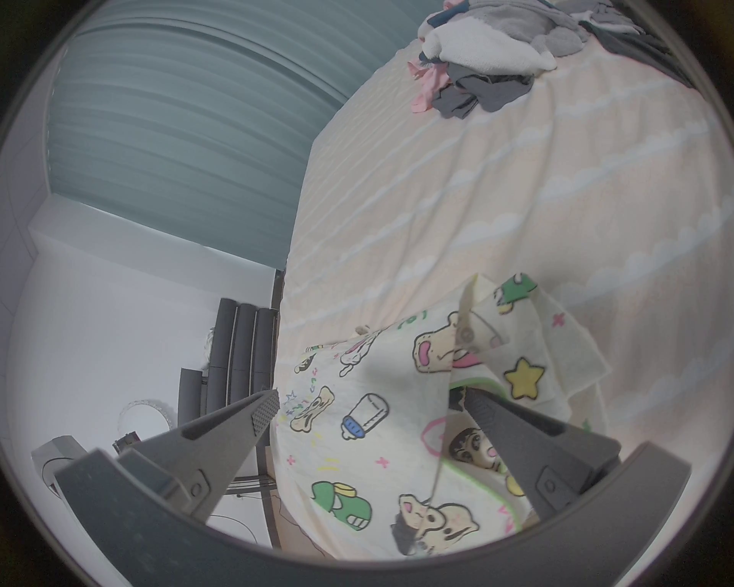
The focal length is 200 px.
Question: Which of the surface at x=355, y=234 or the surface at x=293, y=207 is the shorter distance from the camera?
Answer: The surface at x=355, y=234.

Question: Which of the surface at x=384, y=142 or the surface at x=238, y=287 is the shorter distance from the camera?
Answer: The surface at x=384, y=142.

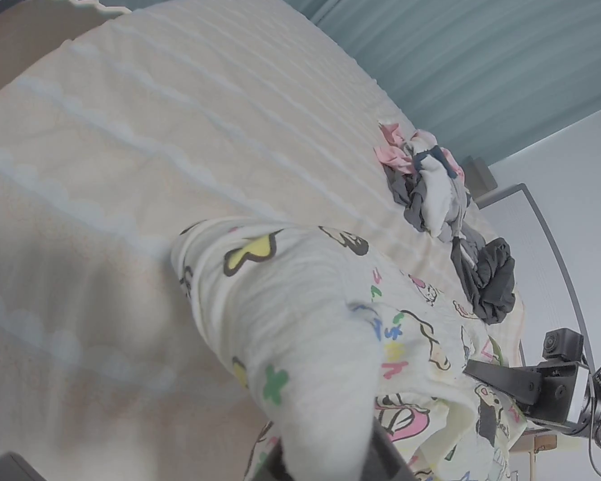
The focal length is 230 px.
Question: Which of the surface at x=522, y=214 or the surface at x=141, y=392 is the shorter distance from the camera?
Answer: The surface at x=141, y=392.

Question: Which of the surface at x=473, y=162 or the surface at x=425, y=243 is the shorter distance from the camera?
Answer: The surface at x=425, y=243.

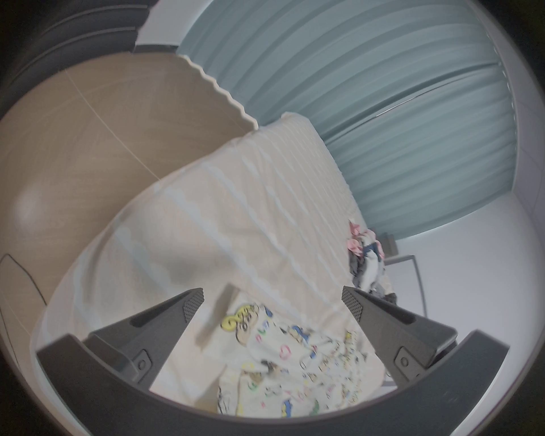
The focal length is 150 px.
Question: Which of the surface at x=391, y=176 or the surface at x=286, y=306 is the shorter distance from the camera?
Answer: The surface at x=286, y=306.

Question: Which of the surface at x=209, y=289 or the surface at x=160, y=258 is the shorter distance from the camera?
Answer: The surface at x=160, y=258.

